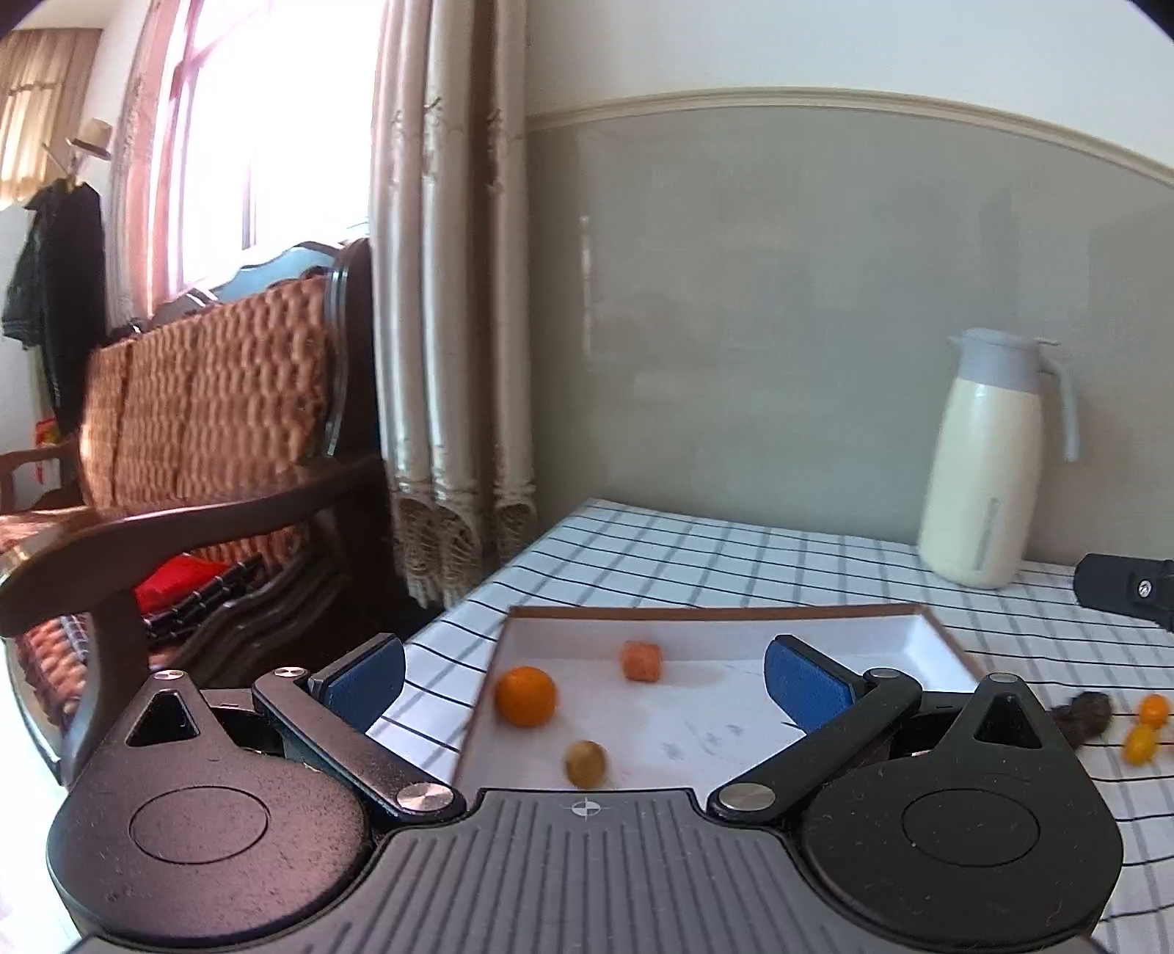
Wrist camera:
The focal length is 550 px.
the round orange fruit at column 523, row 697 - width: 39 mm
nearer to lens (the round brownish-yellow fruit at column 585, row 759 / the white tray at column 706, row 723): The round brownish-yellow fruit
